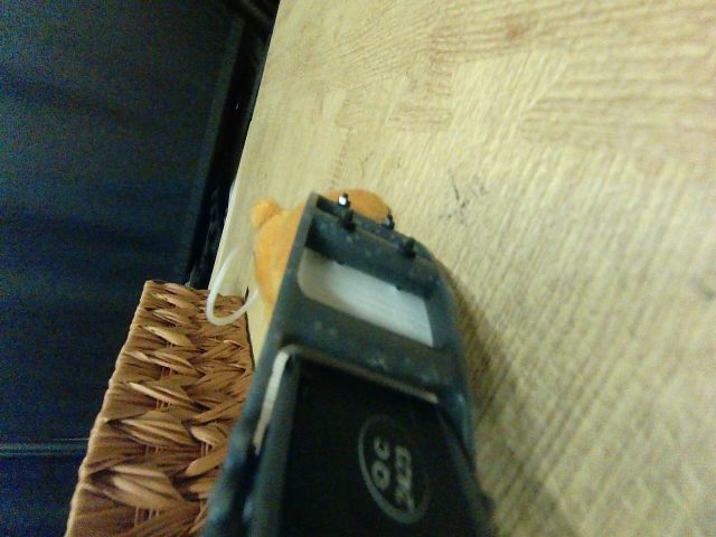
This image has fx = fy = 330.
Query: I'm checking: the spot at pixel (604, 470) further than 30 mm from the camera?
a. Yes
b. No
Result: a
Query: Looking at this photo, what's the depth of the spot at pixel (665, 341)?
a. 22 mm
b. 86 mm
c. 44 mm
Result: c
Query: the camera and the spot at pixel (663, 450) more than 99 mm apart?
a. Yes
b. No
Result: b
Query: Tell me the distance between the spot at pixel (627, 446) and the spot at pixel (665, 341).
a. 29 mm
b. 16 mm
Result: b
Query: How far does the camera sit from the spot at pixel (610, 460)?
a. 46 mm
b. 22 mm
c. 5 mm
d. 11 mm
Result: a
